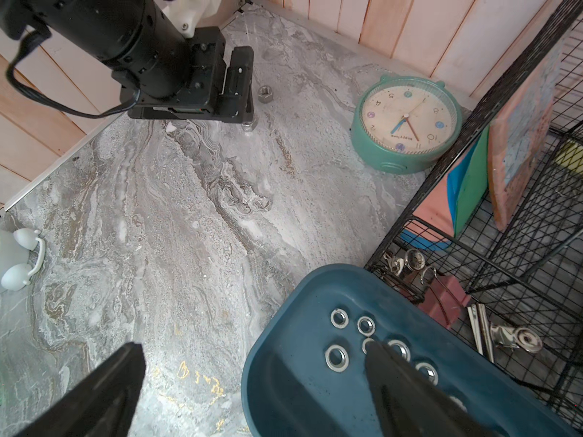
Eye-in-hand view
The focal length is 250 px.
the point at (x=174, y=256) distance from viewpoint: 12in
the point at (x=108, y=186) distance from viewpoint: 14in
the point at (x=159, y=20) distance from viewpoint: 6in
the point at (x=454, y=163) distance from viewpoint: 9in
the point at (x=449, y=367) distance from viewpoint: 10in
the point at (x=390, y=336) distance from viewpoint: 11in
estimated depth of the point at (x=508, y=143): 10in
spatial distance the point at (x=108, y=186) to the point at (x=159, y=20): 12in
